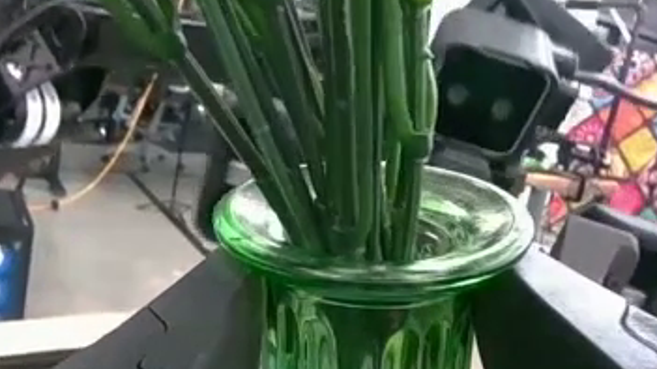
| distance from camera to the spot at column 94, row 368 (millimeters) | 61 |
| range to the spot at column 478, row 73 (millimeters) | 231 |
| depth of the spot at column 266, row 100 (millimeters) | 84 |
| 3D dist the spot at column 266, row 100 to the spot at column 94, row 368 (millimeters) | 41 |
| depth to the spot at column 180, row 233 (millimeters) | 3748 |
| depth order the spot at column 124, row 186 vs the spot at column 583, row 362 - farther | spot at column 124, row 186 |
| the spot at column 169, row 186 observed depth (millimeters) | 4539 |
